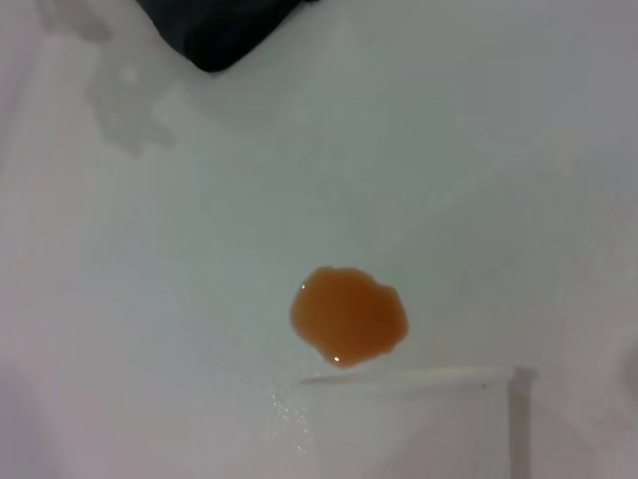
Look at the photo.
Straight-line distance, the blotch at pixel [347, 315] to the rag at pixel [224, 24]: 5.6 in.
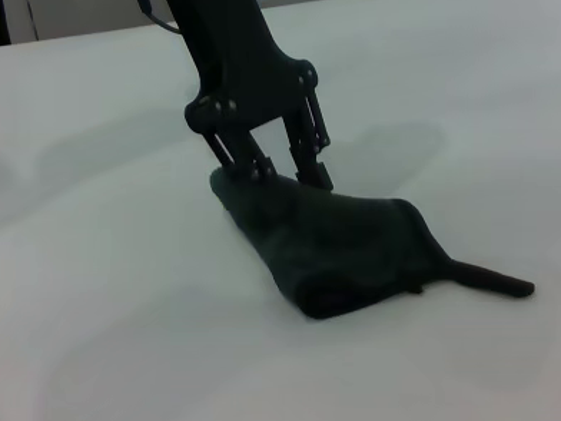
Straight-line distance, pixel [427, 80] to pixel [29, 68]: 12.8 in.
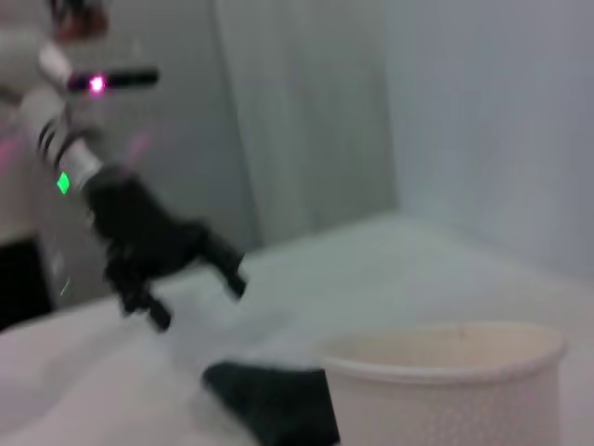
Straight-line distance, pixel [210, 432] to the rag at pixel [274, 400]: 2.5 in.
